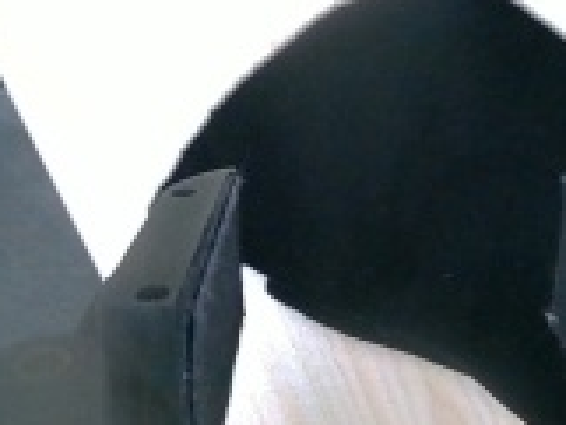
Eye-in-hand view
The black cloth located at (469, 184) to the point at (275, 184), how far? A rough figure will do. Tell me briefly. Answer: Around 2 in, point to point.
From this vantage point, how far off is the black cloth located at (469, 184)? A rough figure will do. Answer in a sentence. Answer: I'd say 7 in.
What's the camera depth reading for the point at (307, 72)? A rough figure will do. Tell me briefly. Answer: 7 in or so.
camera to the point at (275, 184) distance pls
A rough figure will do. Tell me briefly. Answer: About 7 in.
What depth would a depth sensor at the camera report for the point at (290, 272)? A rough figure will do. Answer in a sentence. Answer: That's 7 in.
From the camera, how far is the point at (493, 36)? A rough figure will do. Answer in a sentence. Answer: Its depth is about 7 in.
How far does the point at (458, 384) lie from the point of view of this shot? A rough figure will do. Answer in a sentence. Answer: That's 8 in.
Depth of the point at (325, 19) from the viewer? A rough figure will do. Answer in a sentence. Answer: I'd estimate 7 in.
